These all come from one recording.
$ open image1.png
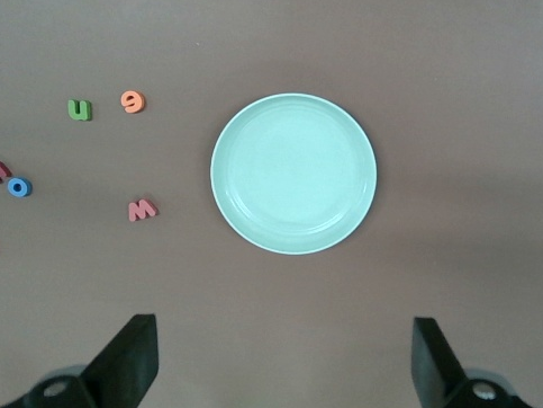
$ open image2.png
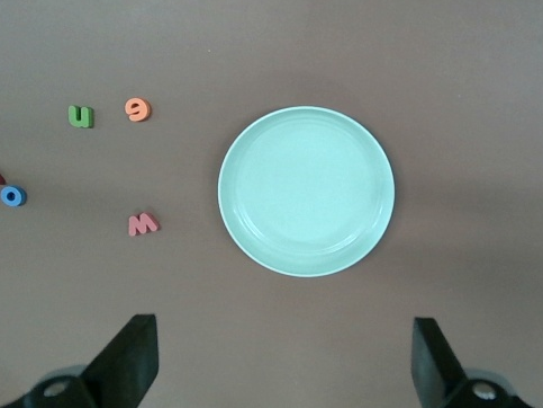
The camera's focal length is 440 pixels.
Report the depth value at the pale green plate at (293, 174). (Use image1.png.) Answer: Maybe 54.2 cm.
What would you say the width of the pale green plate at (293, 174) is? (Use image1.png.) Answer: Something like 20.0 cm.
